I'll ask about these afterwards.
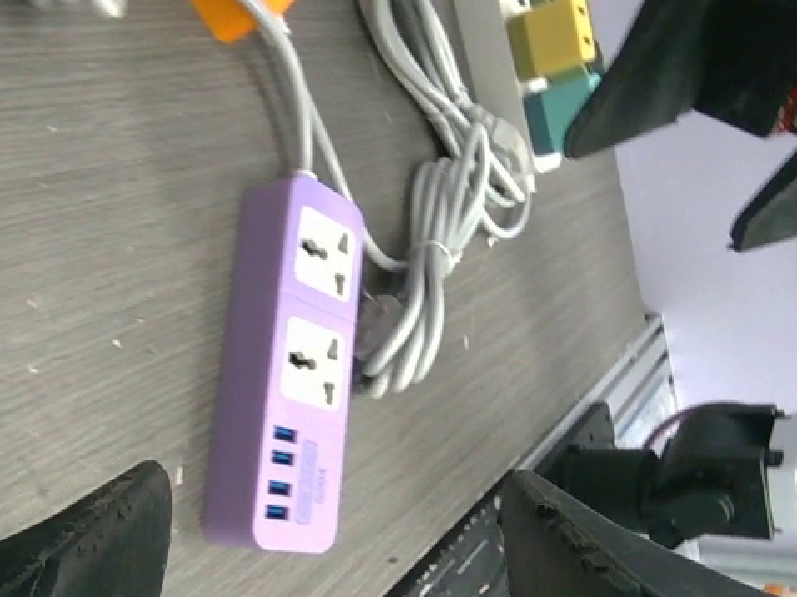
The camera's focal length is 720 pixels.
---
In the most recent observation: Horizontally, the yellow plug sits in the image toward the right.
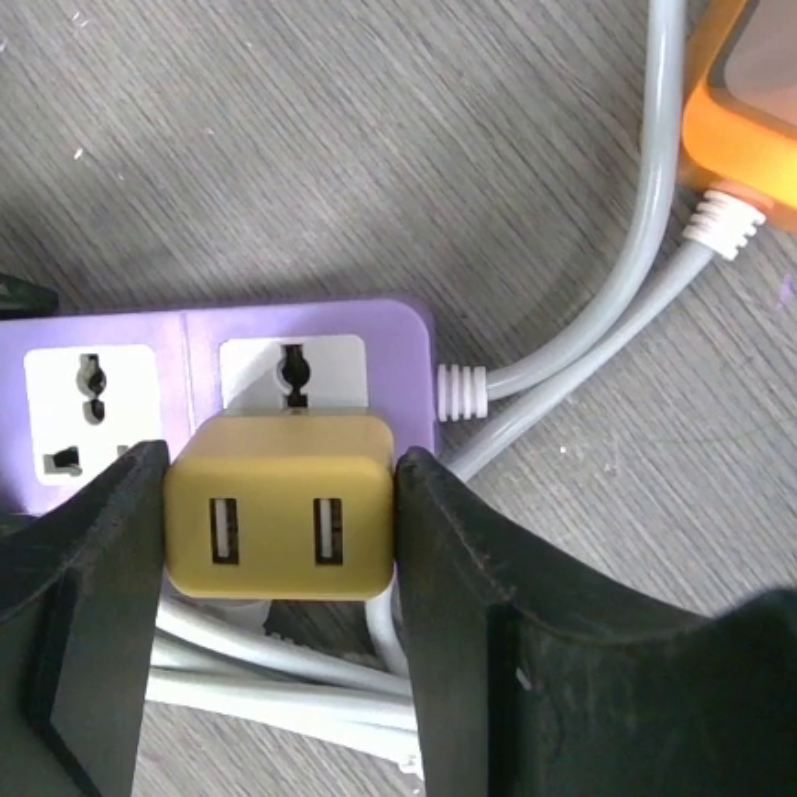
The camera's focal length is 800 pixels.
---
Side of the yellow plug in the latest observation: left.
